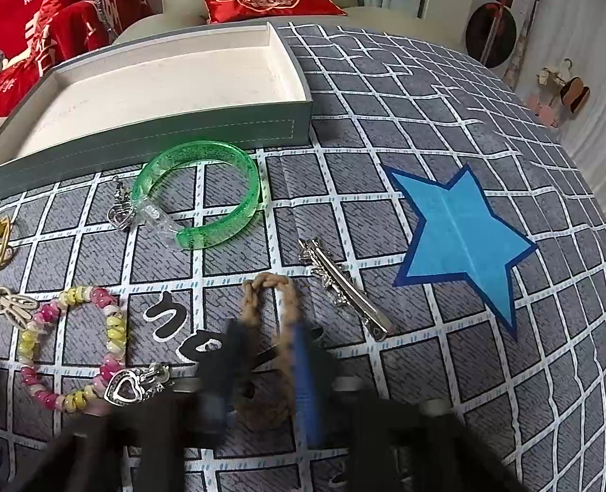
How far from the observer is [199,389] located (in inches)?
2.92

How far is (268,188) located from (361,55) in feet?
0.86

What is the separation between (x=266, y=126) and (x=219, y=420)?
6.36 inches

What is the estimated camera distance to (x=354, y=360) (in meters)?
0.12

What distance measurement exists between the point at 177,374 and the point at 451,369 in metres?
0.13

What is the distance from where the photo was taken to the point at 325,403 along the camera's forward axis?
73 millimetres

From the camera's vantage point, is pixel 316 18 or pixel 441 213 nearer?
pixel 441 213

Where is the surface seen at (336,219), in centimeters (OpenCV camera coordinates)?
(1.9, -1.4, 16.3)

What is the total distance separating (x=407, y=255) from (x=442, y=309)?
0.04 m

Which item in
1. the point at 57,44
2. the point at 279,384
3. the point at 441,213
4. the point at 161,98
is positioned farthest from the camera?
the point at 57,44

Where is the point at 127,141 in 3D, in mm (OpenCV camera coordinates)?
(-108, -68, 154)

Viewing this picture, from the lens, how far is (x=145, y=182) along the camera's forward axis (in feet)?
0.50

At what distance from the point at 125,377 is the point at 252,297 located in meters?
0.07

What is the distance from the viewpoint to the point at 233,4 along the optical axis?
0.62 meters

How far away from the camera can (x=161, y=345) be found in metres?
0.12

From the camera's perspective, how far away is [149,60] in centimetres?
26.8

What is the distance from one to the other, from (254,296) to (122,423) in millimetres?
85

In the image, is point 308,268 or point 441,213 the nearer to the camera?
point 308,268

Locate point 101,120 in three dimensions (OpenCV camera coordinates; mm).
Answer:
(-171, -113, 197)

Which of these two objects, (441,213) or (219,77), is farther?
(219,77)

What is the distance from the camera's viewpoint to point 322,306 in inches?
5.35

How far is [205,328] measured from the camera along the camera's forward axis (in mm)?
124

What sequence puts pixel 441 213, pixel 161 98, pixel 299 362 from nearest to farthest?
1. pixel 299 362
2. pixel 441 213
3. pixel 161 98
